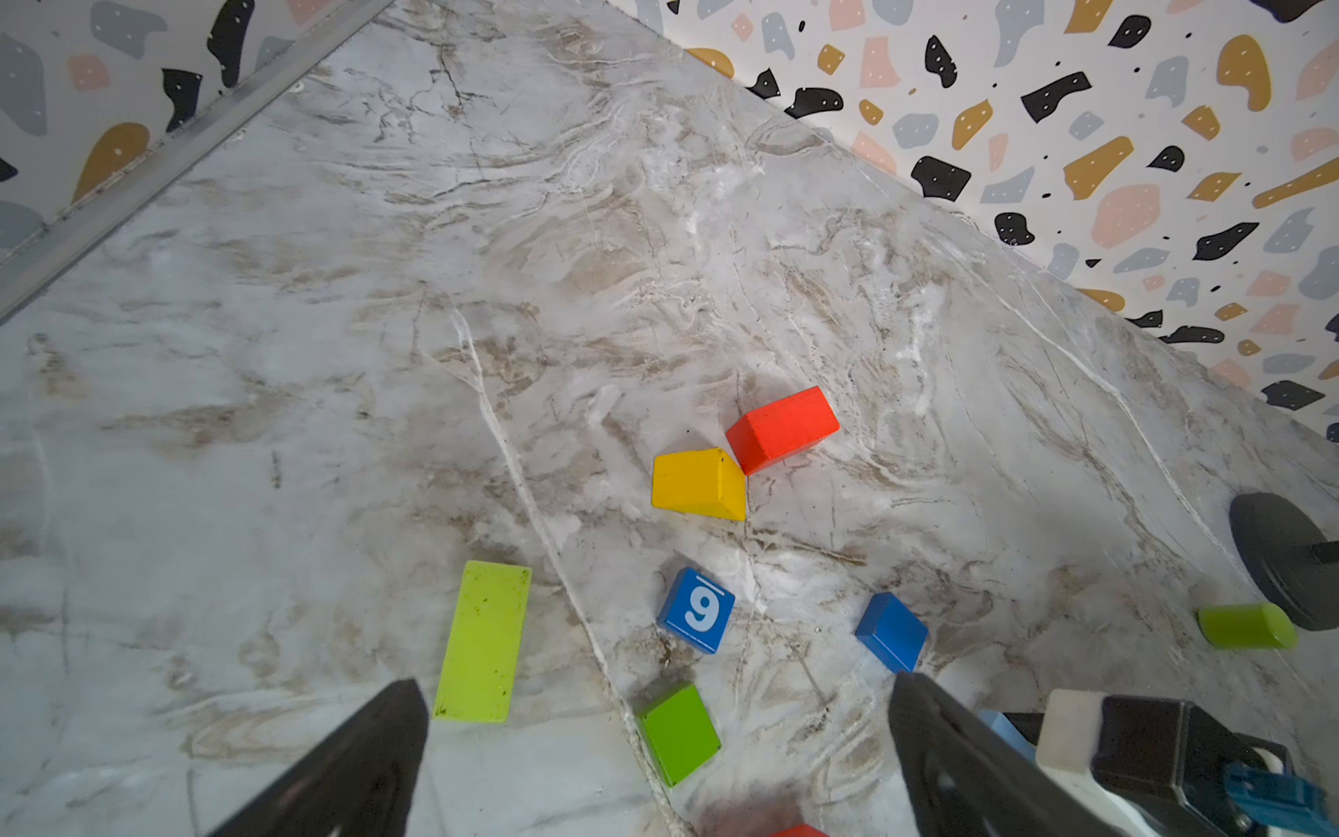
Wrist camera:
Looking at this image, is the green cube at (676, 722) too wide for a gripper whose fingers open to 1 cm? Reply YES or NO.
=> YES
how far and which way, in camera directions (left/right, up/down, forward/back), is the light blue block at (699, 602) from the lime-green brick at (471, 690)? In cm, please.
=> right: 10.0 cm, up: 2.1 cm, forward: 4.1 cm
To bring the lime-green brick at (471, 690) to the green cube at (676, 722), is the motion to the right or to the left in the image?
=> right
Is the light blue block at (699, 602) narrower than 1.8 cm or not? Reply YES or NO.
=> NO
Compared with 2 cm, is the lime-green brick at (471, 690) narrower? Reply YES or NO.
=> NO
